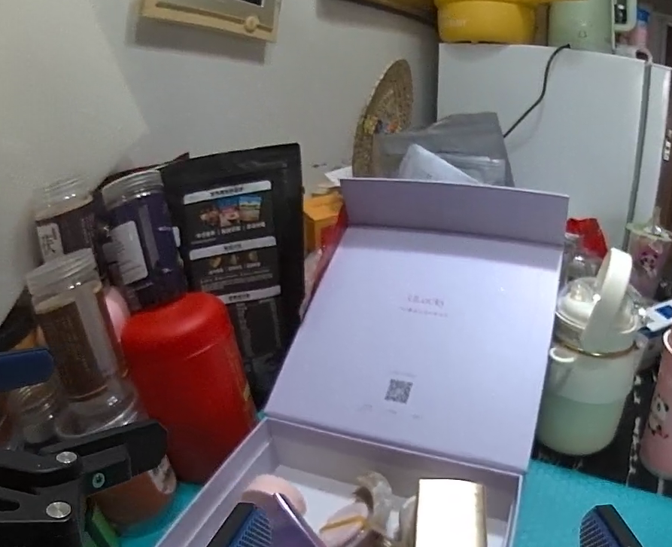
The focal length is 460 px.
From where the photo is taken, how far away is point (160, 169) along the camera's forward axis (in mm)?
437

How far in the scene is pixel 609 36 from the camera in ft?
2.635

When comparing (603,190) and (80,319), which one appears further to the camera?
(603,190)

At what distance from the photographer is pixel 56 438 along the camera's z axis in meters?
0.338

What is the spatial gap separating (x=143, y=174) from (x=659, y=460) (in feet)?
1.800

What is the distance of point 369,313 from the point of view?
418mm

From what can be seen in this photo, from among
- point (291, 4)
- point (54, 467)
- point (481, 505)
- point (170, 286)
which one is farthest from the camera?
point (291, 4)

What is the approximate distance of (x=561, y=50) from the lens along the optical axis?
822 mm

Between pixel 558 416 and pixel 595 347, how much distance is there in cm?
7.5

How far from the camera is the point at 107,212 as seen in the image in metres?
0.395

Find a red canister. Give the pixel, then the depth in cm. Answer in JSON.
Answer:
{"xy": [187, 381], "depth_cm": 36.1}

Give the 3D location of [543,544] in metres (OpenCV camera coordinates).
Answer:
(0.155, 0.203, 0.283)

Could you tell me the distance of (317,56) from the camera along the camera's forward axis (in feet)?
2.540

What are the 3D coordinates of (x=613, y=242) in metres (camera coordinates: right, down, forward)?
(0.591, -0.093, 0.881)

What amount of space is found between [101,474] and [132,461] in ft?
0.065

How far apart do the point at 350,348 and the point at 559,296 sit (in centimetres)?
19.1

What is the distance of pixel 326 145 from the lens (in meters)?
0.848

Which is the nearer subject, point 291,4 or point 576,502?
point 576,502

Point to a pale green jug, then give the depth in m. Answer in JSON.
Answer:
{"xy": [586, 392], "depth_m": 0.342}
